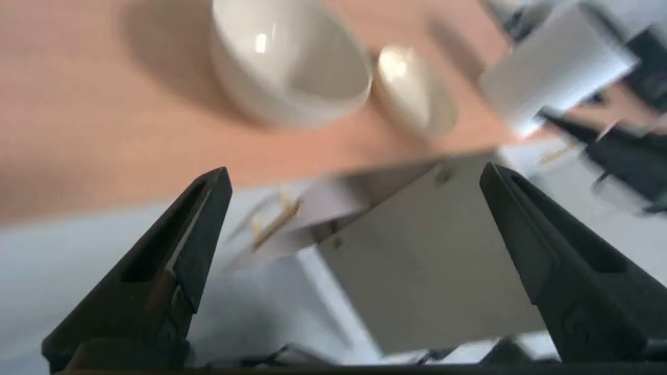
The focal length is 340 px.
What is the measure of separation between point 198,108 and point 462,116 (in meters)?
0.425

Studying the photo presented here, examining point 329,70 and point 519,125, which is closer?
point 329,70

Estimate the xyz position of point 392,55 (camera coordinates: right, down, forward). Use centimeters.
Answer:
(8.5, -19.2, 48.1)

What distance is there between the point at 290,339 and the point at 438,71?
84.0cm

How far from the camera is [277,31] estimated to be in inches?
12.75

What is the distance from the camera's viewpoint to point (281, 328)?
1016 mm

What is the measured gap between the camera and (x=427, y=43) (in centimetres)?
62.4

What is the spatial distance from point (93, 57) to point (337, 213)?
0.607 m

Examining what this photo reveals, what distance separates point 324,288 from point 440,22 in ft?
2.805

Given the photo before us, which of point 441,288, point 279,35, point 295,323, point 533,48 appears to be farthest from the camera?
point 295,323

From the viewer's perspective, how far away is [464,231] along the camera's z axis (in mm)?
690

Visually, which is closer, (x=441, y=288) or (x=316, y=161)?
(x=316, y=161)

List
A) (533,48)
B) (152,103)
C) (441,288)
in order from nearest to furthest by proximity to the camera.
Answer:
1. (152,103)
2. (533,48)
3. (441,288)

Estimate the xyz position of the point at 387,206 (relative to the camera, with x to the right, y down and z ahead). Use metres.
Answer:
(0.132, 0.039, 0.818)

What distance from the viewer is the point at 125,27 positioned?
0.268m

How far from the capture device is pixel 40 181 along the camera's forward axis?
0.613 ft

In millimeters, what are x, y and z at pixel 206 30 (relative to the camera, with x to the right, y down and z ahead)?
(-117, -150, 316)

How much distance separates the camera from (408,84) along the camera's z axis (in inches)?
19.27

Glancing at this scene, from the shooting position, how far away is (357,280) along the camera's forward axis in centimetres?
97.2

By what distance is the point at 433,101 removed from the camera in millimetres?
508

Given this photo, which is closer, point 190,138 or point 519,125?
point 190,138

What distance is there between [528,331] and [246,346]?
0.704 m

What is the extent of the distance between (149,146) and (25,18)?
0.386 feet
